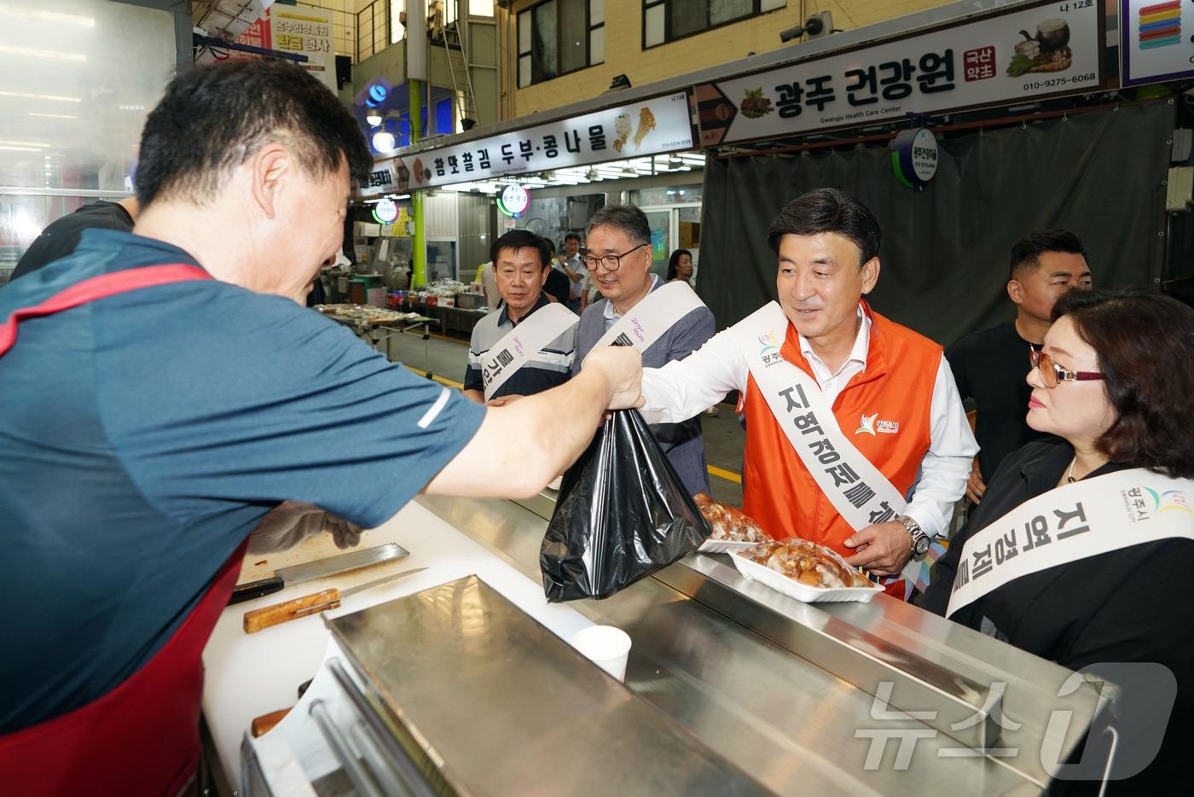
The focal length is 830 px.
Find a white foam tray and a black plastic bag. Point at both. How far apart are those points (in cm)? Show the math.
White foam tray: pixel (800, 588), depth ~ 114.1 cm
Black plastic bag: pixel (617, 515), depth ~ 116.1 cm
Difference in the image plane ~ 27.0 cm
Depth difference = 116.1 - 114.1 = 2.0 cm
Straight-line distance = sqrt(difference in the image plane**2 + depth difference**2) = sqrt(27.0**2 + 2.0**2) = 27.1 cm
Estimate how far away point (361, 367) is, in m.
0.80
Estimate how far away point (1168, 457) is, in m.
1.22
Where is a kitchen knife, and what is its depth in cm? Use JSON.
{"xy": [312, 603], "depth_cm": 124.1}
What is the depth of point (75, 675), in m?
0.82
